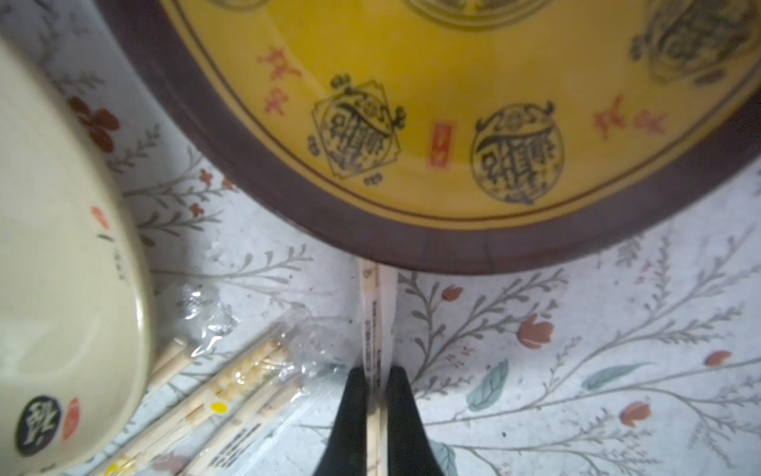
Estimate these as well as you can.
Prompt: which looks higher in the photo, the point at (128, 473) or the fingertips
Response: the fingertips

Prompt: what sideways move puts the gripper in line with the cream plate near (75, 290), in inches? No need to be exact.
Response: 4 inches left

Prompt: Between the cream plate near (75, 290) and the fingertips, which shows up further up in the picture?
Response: the cream plate near (75, 290)

